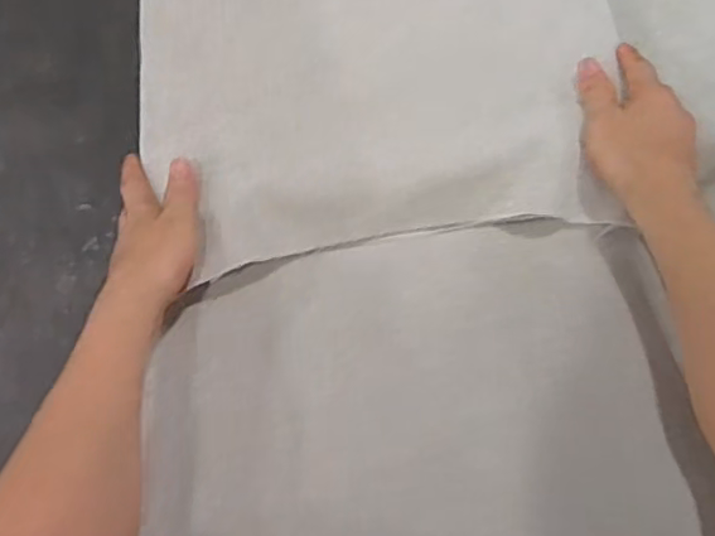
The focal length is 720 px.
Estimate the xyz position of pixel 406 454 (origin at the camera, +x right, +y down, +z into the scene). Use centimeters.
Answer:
(3.4, 12.8, 50.2)

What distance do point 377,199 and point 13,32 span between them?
2.264 m

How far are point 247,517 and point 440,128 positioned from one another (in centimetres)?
33.4

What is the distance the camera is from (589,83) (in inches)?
23.03

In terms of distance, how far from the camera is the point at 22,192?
2.017 metres

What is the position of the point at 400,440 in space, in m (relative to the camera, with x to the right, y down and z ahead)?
(0.030, 0.120, 0.508)

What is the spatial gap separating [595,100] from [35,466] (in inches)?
19.03

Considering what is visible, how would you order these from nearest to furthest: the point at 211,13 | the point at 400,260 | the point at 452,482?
the point at 452,482, the point at 400,260, the point at 211,13

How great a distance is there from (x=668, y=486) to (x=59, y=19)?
7.948 ft

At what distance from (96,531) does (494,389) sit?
27.8cm

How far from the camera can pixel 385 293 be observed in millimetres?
580

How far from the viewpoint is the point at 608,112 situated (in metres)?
0.570

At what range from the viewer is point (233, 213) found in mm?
582

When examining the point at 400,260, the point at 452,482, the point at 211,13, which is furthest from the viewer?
the point at 211,13

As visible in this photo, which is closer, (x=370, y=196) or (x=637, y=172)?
(x=637, y=172)

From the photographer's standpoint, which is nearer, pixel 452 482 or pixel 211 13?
pixel 452 482

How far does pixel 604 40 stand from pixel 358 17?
8.65 inches

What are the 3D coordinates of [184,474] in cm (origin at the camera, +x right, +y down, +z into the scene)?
(-12.5, 14.8, 51.9)

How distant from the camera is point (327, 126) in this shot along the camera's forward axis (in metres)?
0.606

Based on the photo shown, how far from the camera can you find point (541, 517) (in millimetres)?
468

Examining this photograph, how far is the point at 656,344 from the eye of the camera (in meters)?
0.538

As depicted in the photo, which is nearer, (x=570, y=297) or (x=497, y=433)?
(x=497, y=433)

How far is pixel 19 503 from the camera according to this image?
40.4 cm
